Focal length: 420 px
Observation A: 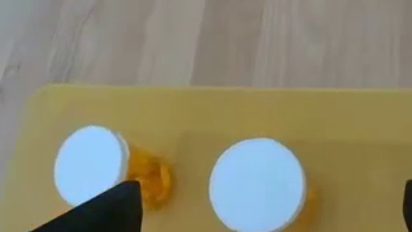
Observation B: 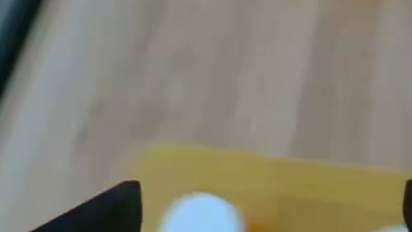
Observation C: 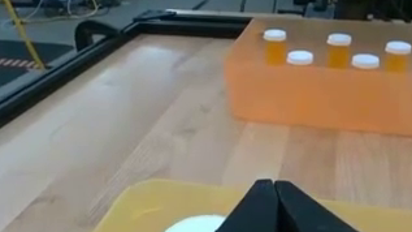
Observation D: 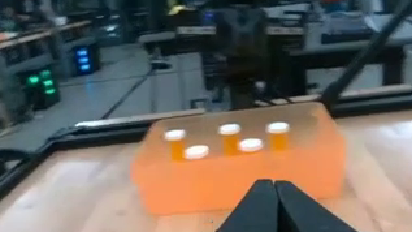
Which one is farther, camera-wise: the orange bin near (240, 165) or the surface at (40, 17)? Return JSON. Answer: {"result": "surface at (40, 17)"}
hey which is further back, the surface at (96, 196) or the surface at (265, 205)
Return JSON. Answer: {"result": "surface at (96, 196)"}
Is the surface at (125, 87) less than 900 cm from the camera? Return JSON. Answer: {"result": true}
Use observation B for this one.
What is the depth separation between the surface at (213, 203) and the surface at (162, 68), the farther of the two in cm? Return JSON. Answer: {"result_cm": 14.2}
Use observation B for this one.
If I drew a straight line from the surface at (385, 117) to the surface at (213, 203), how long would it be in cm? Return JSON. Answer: {"result_cm": 12.5}
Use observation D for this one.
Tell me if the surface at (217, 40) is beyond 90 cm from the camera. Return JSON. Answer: {"result": false}
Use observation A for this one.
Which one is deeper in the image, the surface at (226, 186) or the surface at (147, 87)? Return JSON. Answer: {"result": "surface at (147, 87)"}
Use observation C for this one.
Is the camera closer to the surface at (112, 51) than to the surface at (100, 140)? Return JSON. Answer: {"result": false}
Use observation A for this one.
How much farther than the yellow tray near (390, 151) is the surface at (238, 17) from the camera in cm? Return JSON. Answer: {"result_cm": 7.0}
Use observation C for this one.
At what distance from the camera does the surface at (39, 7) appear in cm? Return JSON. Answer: {"result_cm": 421.7}
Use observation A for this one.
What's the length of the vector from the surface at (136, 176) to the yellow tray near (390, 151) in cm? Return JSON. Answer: {"result_cm": 15.3}
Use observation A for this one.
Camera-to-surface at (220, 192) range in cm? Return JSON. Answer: {"result_cm": 19.5}
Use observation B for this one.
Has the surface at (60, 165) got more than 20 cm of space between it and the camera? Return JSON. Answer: {"result": true}
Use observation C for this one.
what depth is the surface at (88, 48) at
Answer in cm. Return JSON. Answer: {"result_cm": 62.4}
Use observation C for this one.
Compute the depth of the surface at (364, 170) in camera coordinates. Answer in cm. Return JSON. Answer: {"result_cm": 35.6}
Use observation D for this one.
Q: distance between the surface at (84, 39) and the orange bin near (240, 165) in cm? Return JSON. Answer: {"result_cm": 530.3}
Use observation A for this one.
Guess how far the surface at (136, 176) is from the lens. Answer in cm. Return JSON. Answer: {"result_cm": 26.8}
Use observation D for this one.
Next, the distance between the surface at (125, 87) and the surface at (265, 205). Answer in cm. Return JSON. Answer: {"result_cm": 488.9}
